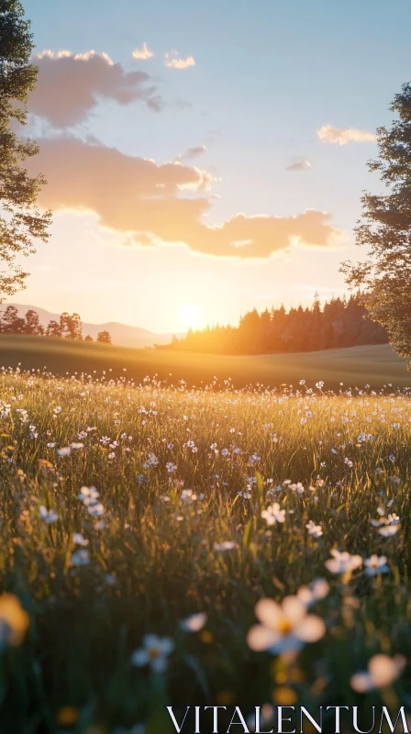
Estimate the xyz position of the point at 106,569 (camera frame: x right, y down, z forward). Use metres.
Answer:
(-0.47, 0.96, 2.30)

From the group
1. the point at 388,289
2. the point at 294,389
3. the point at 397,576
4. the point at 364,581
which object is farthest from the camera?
the point at 294,389

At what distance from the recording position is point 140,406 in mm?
9031

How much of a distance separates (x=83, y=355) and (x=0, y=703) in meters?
43.6

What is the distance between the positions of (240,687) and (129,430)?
5308 mm

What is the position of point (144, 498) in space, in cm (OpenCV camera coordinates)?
(-54, 117, 428)

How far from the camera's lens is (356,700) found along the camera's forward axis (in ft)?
5.52

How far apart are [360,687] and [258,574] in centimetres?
133

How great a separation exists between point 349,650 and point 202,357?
59534 millimetres

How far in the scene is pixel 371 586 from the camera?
263 cm

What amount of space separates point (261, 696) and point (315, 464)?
3.83 m

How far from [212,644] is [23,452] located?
432 centimetres

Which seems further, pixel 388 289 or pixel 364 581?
pixel 388 289

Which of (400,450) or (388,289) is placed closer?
(400,450)

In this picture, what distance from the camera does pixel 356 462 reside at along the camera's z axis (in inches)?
218

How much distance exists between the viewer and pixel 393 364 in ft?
195

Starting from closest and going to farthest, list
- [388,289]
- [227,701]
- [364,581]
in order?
1. [227,701]
2. [364,581]
3. [388,289]

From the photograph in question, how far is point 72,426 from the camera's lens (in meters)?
6.64

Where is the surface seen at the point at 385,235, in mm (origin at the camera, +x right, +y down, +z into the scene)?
(8230, -6011, 22078)

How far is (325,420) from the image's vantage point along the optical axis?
332 inches

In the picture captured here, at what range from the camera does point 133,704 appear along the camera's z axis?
4.36 ft

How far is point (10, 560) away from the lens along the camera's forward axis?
7.84ft
